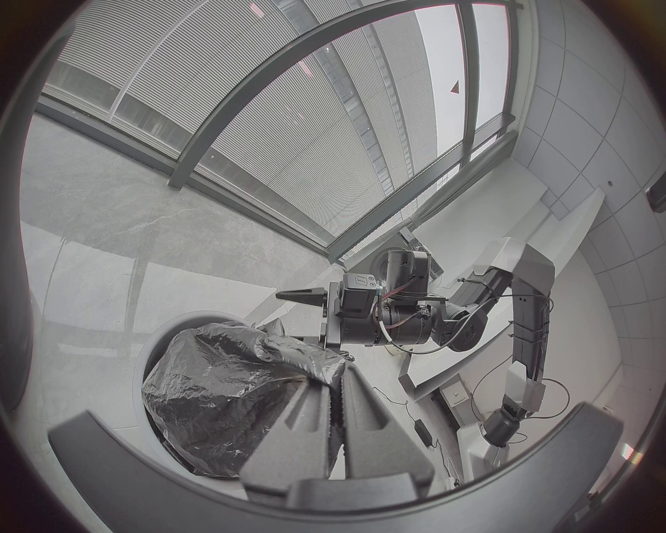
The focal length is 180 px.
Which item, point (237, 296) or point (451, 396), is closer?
point (237, 296)

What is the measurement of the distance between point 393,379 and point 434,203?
179.8cm

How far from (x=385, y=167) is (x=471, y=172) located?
1.17 meters

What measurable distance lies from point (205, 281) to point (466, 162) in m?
2.54

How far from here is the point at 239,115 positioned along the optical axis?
60.2cm

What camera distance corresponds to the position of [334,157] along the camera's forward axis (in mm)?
1052

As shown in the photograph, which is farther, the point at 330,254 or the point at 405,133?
the point at 330,254

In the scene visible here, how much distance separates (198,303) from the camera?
0.44 meters

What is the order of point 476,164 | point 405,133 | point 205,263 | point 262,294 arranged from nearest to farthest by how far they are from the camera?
point 205,263, point 262,294, point 405,133, point 476,164

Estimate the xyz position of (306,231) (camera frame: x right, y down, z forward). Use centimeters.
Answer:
(-22.9, -29.9, 152.6)

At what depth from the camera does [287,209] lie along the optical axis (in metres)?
1.23

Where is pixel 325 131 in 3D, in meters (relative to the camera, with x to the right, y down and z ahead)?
(-0.039, -0.768, 0.870)

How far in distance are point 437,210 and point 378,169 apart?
1.02 meters

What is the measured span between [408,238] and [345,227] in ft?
2.04

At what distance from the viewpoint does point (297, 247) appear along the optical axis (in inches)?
53.36

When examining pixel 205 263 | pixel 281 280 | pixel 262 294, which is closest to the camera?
pixel 205 263

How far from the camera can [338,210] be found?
1517 millimetres

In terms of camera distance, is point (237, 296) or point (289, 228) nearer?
point (237, 296)

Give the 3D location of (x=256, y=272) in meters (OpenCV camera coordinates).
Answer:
(-0.341, 0.025, 0.770)

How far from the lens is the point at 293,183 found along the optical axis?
107.2 centimetres

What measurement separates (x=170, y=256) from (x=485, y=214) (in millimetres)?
2646

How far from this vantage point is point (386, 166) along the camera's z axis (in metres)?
1.33

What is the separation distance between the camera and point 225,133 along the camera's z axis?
2.090 ft
